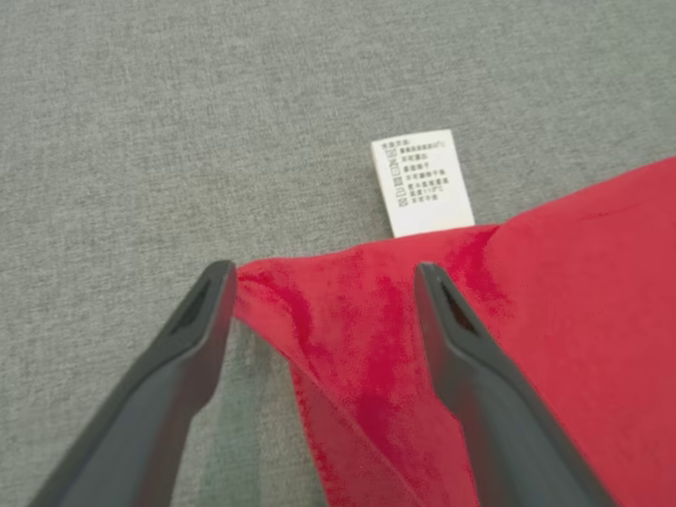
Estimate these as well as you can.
Compute the depth of pixel (x=190, y=231) in camera coordinates.
Options: 140mm | 94mm
Answer: 140mm
Compute the depth of pixel (x=62, y=238) in camera coordinates.
Options: 136mm | 215mm
Answer: 136mm
Compute the depth of pixel (x=548, y=352) in camera coordinates.
Options: 131mm | 258mm
Answer: 131mm
Compute the depth of pixel (x=647, y=74) in camera coordinates.
Options: 115mm | 287mm | 181mm
Answer: 181mm
